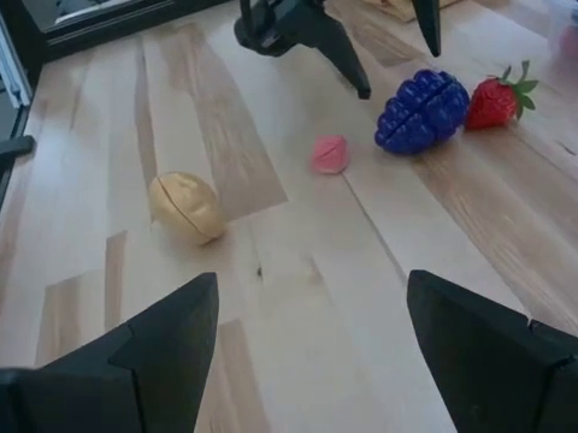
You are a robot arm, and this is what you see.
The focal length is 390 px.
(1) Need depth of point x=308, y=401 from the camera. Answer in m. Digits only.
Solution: 0.187
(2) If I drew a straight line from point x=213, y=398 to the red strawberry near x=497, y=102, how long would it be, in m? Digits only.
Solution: 0.259
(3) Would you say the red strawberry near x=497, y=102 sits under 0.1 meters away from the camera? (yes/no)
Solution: No
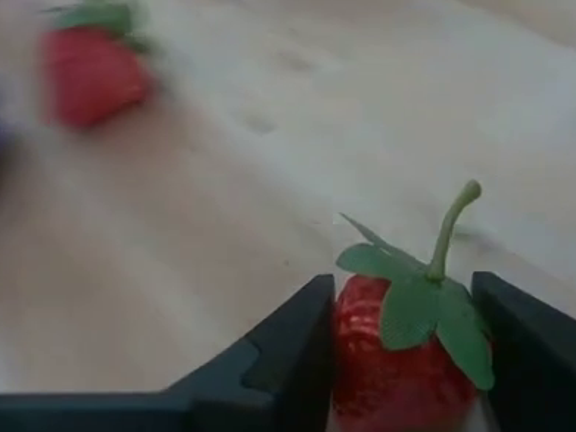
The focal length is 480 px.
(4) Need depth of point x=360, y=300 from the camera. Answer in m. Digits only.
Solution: 0.091
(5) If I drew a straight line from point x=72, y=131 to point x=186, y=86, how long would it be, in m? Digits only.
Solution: 0.041
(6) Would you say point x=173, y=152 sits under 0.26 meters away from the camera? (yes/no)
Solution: Yes
